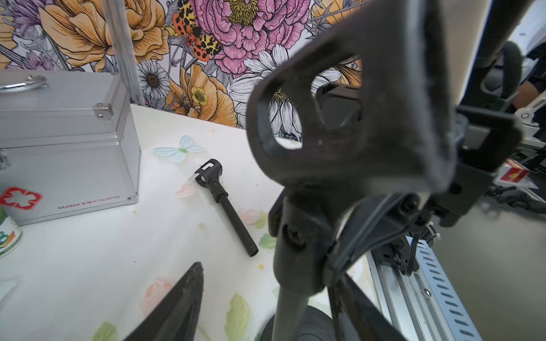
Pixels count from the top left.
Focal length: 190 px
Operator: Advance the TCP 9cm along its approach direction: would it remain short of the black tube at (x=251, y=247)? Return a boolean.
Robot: True
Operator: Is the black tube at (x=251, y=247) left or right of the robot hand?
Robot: The black tube at (x=251, y=247)? left.
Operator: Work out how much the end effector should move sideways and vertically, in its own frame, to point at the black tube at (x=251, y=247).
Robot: Move the gripper 2.5cm left and 14.9cm down.
